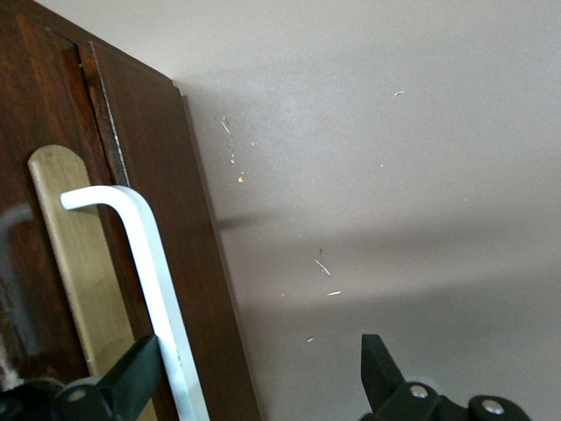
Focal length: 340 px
Using the gripper's own axes, the move from the fingertips to the white bar handle near (131, 206) is 5.2 centimetres to the left, 6.7 centimetres up and 1.8 centimetres back.
